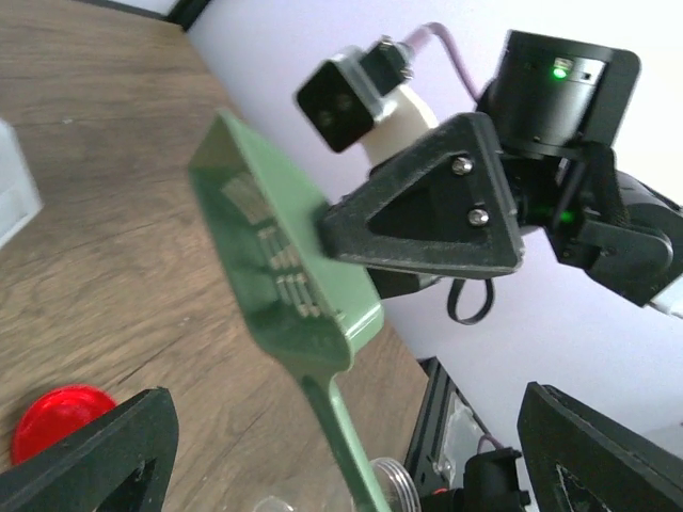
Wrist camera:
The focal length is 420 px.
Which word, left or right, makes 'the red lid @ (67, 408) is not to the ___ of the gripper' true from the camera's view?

Right.

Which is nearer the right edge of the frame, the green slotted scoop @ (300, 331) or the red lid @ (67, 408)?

The green slotted scoop.

